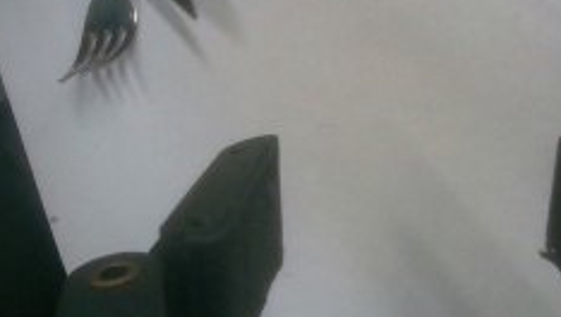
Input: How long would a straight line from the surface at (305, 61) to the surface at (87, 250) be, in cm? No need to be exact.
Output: Approximately 10 centimeters.
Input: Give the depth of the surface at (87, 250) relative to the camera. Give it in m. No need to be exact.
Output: Approximately 0.19 meters.
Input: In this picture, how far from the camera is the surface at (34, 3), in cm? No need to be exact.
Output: Approximately 26 centimeters.
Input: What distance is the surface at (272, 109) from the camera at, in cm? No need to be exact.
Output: Approximately 20 centimeters.
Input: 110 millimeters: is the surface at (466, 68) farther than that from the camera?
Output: Yep.
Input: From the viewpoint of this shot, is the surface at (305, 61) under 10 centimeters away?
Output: Nope.
